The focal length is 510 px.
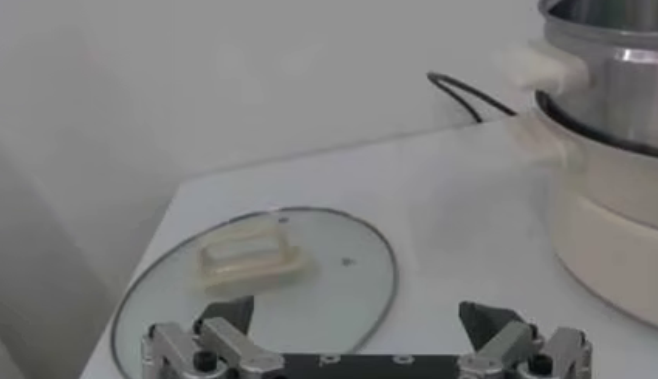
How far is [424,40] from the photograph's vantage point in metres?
0.693

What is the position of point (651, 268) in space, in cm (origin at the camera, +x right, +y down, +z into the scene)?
(22.4, 5.5, 35.1)

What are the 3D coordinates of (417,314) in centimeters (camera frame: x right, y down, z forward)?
(7.6, 10.8, 44.2)

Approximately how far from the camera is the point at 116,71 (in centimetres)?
70.9

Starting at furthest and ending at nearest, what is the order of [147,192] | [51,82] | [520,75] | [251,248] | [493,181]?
[147,192], [51,82], [493,181], [251,248], [520,75]

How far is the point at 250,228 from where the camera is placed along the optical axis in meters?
0.535

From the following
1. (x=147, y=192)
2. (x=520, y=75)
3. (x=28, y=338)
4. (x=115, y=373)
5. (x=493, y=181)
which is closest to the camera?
(x=520, y=75)

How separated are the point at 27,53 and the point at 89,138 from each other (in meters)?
0.139

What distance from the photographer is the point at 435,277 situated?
47.9 centimetres

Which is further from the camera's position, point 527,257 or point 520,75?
point 527,257

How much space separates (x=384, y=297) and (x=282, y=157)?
363 millimetres

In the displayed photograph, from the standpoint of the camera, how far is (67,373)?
3.235ft

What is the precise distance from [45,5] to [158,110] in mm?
194

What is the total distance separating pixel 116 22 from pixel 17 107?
0.203 metres

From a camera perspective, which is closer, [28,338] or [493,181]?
[493,181]

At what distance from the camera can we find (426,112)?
74.3cm

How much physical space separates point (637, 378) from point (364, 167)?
16.57 inches

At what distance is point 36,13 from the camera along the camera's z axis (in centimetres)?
67.1

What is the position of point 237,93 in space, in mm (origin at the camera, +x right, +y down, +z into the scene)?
(-130, -137, 727)

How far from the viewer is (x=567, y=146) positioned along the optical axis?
363 millimetres

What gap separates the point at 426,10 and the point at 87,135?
1.702 feet

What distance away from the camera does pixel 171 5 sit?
2.194 ft

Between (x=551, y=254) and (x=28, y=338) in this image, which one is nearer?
(x=551, y=254)
